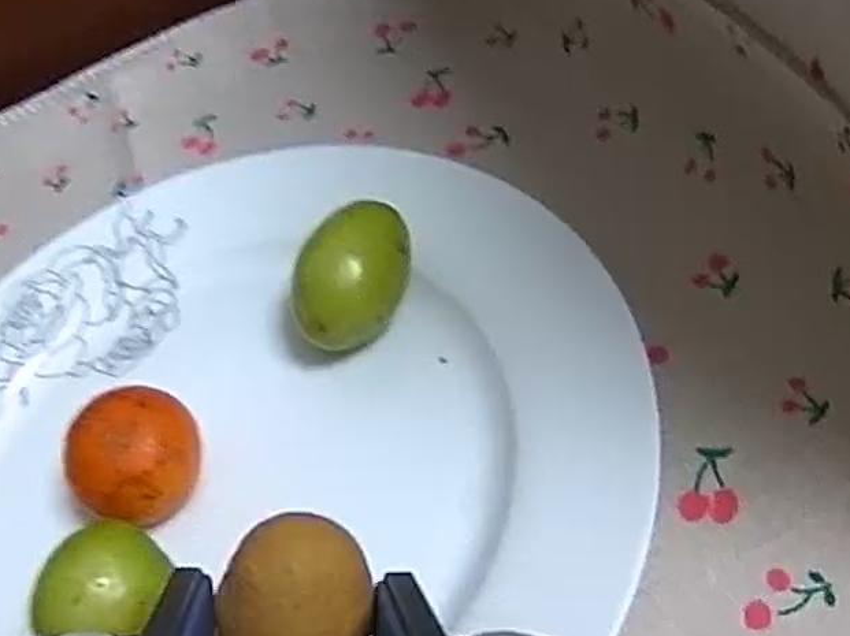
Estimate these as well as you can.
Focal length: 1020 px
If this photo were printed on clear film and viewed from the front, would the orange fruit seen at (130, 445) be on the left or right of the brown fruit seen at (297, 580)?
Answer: left
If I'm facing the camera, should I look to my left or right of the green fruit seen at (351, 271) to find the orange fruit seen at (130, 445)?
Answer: right
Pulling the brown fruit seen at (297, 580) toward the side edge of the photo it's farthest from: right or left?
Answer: right
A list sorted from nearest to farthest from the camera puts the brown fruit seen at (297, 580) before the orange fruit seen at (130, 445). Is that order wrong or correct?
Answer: correct
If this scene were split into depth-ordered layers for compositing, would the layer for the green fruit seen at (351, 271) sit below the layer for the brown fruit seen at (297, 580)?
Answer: yes
